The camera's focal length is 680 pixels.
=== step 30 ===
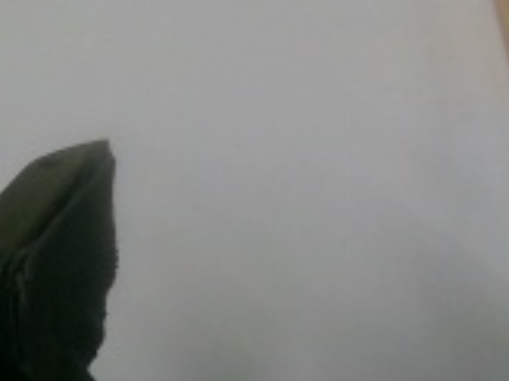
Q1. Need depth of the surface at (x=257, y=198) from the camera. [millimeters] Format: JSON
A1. {"result_mm": 197}

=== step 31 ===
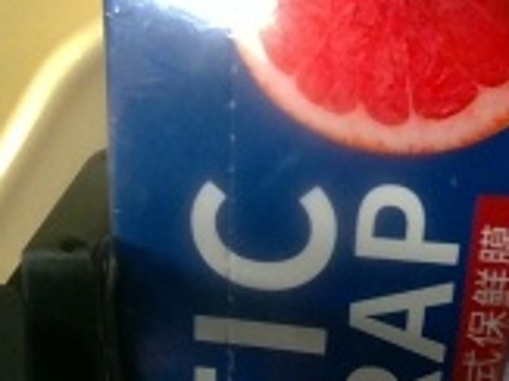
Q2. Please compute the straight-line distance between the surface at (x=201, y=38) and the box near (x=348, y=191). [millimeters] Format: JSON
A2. {"result_mm": 20}

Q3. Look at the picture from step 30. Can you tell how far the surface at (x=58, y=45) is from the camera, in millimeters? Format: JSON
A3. {"result_mm": 239}

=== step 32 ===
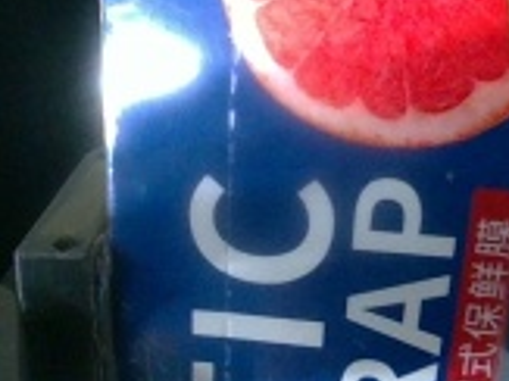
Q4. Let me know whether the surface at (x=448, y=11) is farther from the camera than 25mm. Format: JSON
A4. {"result": true}

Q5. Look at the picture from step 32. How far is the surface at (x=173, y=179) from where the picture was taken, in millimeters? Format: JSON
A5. {"result_mm": 65}

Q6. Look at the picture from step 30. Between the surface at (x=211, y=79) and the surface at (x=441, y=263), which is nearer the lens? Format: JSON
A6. {"result": "surface at (x=441, y=263)"}

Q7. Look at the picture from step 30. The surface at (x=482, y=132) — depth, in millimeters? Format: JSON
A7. {"result_mm": 210}

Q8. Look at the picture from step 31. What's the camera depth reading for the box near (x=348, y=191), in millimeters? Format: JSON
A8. {"result_mm": 63}

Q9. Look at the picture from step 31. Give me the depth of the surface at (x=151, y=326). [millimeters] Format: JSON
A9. {"result_mm": 74}

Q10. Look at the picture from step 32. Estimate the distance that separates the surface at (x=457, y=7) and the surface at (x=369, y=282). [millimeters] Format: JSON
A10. {"result_mm": 27}

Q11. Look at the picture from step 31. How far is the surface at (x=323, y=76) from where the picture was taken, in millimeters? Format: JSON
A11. {"result_mm": 60}

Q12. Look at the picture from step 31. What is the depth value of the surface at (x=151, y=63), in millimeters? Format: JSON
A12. {"result_mm": 64}

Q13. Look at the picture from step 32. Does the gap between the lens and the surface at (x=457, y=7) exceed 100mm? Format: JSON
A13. {"result": false}

